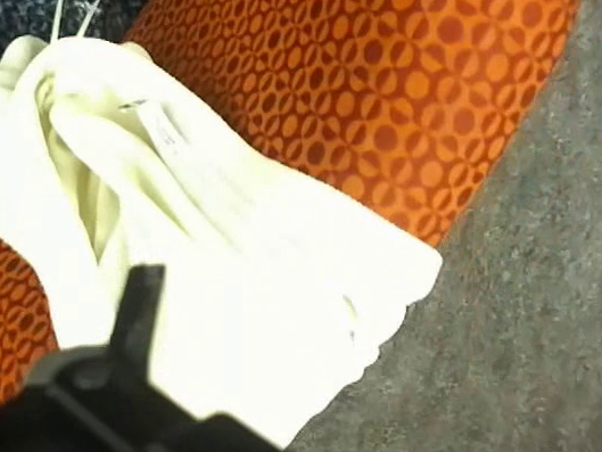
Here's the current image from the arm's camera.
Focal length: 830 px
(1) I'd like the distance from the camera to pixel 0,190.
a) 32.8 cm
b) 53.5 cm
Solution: b
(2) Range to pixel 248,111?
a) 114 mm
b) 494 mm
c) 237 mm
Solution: b
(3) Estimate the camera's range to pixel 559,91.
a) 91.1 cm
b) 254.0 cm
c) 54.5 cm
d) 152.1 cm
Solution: d
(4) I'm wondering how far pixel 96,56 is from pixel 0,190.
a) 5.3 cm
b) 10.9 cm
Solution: b
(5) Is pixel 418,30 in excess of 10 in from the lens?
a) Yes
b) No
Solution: a
